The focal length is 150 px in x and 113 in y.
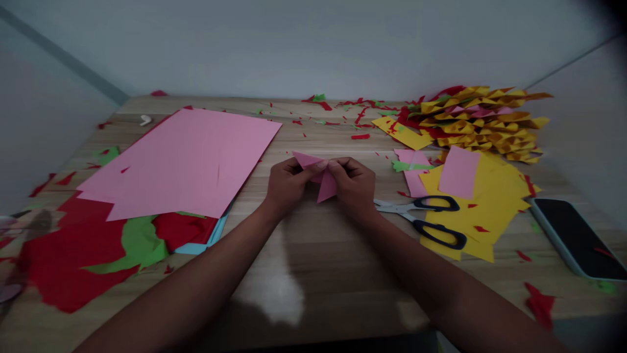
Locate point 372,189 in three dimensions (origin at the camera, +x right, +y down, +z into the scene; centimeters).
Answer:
(8.2, 2.7, 21.3)

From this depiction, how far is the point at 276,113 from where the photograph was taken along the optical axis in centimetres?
38.8

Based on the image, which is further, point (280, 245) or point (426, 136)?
point (426, 136)

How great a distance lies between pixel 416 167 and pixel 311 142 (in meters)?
0.231

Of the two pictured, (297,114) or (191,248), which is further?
(297,114)

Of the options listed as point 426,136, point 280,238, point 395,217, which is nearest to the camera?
point 280,238

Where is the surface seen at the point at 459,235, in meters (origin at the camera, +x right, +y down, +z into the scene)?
(0.234, 0.131, 0.246)

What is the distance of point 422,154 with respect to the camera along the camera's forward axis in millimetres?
340

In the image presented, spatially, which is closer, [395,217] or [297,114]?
[395,217]

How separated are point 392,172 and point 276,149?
0.821 feet

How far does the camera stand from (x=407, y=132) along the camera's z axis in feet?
1.236

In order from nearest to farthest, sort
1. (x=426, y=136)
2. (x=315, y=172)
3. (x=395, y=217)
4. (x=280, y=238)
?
(x=315, y=172), (x=280, y=238), (x=395, y=217), (x=426, y=136)

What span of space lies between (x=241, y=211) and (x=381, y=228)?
224mm

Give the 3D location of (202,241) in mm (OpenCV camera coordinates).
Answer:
(-163, 130, 226)

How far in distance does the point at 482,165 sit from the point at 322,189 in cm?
35.1

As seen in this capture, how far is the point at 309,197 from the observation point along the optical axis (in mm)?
275

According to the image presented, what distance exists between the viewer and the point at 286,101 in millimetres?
415

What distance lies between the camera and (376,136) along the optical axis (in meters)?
0.366

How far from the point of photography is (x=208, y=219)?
0.235m

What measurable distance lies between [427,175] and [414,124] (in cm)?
20.1

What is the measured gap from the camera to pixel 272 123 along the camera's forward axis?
36.3cm

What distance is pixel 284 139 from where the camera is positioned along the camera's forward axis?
0.345 m

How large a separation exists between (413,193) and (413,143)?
0.545ft
